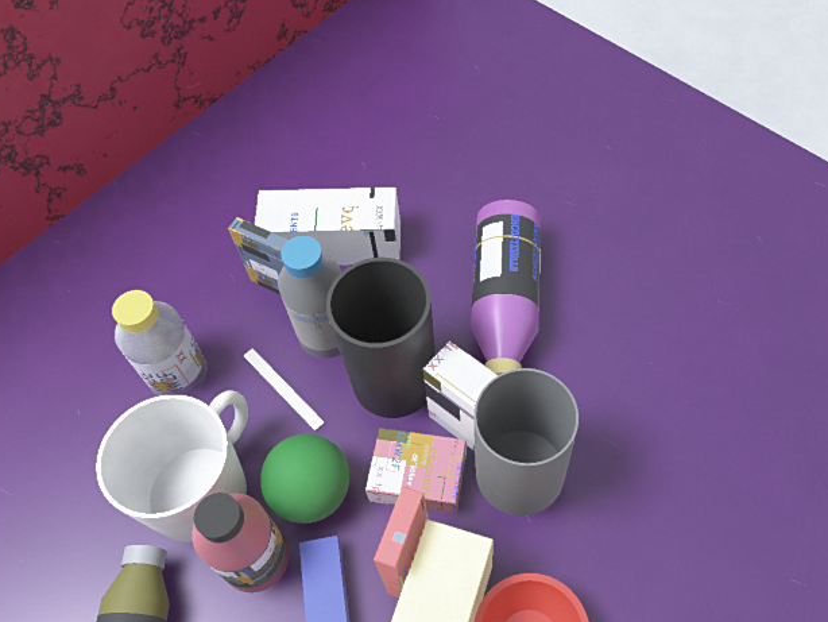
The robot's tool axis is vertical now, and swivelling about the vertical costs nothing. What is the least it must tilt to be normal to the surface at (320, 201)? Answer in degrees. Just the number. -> 0
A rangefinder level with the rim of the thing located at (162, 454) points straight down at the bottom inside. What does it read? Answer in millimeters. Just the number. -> 85
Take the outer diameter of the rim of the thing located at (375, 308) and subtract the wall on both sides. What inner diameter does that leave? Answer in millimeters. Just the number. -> 69
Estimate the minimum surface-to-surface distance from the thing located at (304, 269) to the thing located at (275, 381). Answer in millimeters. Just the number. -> 31
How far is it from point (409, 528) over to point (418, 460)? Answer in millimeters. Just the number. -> 106
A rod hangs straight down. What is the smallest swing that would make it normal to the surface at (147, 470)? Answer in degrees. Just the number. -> 85
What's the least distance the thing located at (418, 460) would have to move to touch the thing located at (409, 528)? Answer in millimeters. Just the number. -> 16
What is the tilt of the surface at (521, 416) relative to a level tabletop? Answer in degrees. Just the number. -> 90
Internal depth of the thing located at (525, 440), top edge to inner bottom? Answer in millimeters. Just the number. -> 111
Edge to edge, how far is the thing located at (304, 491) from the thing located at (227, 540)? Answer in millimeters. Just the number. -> 6
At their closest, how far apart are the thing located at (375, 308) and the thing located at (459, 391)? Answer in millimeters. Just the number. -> 8
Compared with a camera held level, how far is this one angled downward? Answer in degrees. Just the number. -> 60
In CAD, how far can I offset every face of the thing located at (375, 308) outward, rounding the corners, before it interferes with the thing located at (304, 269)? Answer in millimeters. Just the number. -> 14
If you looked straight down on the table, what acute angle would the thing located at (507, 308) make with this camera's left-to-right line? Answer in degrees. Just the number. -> 85
